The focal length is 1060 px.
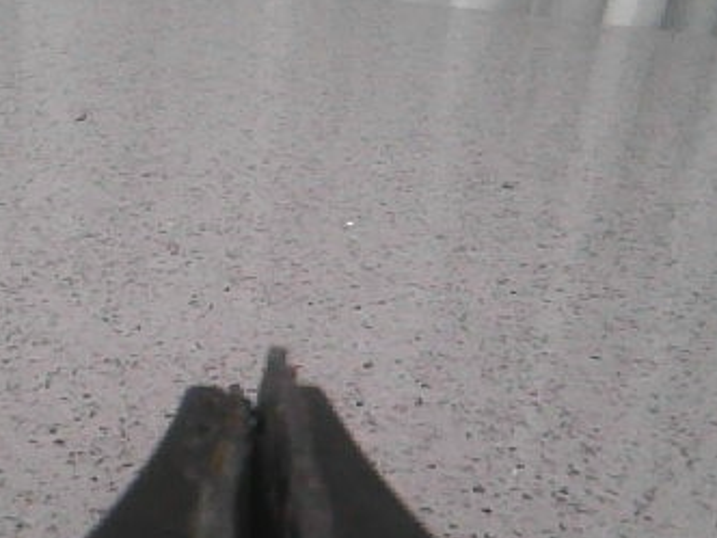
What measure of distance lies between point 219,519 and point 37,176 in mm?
314

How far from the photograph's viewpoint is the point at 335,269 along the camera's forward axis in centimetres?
34.8

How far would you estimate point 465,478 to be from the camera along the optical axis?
0.259 meters

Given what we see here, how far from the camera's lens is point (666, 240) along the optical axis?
0.412 m

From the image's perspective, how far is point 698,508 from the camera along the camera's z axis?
265 mm

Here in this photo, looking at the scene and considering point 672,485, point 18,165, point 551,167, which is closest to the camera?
point 672,485

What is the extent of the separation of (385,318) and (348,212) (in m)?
0.077

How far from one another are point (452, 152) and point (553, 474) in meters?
0.226

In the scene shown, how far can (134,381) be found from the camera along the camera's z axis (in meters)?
0.273

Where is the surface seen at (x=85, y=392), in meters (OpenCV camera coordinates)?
(-0.069, 0.031, 0.265)

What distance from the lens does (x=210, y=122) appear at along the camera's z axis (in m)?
0.462

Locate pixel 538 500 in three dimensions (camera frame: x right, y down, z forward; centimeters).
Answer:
(4.2, 5.4, 25.7)

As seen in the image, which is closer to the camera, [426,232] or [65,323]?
[65,323]

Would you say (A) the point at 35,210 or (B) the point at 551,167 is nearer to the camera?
(A) the point at 35,210

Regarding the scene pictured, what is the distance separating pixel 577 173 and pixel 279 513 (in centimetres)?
38.5

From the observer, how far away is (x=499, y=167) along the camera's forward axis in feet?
1.511

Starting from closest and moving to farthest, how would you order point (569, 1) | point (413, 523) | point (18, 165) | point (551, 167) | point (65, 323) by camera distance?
point (413, 523), point (65, 323), point (18, 165), point (551, 167), point (569, 1)

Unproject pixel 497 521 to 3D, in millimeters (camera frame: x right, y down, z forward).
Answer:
(31, 57, 247)

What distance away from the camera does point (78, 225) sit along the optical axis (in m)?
0.349

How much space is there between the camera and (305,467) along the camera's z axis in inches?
3.88

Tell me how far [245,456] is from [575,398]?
8.14 inches

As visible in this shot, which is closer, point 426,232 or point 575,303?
point 575,303

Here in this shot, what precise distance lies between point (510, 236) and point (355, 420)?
0.468 feet
